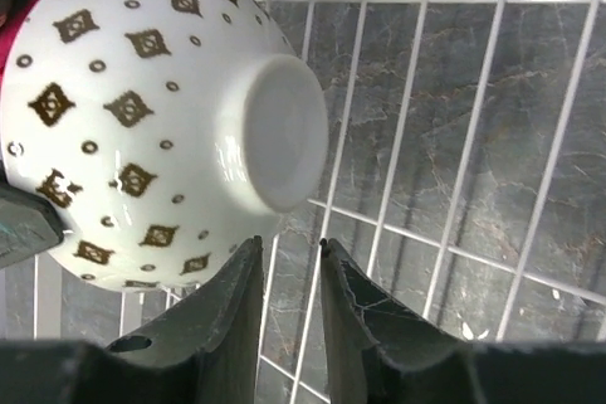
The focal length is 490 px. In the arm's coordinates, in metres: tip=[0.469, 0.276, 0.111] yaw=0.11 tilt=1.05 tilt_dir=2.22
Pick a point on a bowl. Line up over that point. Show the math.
Bowl: at (164, 115)
Going straight down, the gripper lands at: (434, 227)
Offset right in the image ~ -0.010 m
Offset up in the image ~ 0.039 m
Image right, in the arm's axes = (cos(yaw), sin(yaw)) = (cos(0.11), sin(0.11)) = (0.994, 0.110)
Image up, in the arm's axes = (-sin(yaw), cos(yaw)) = (-0.110, 0.994)
Move = offset right * image right + offset up * image up = -0.010 * (0.994, 0.110) + 0.039 * (-0.110, 0.994) = (-0.014, 0.038) m
New position = tip + move = (0.469, 0.276) + (-0.014, 0.038) = (0.455, 0.314) m
Distance to move = sqrt((-0.014)**2 + 0.038**2) = 0.040 m
Lined up already (within 0.02 m)? 0.040 >= 0.02, so no
